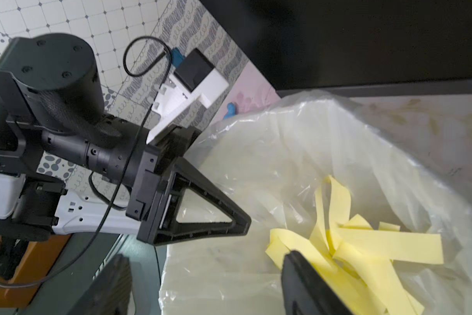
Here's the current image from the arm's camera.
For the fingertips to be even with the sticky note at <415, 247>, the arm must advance 68 mm.
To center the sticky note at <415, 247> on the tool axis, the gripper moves 151 mm to the right and 72 mm down.
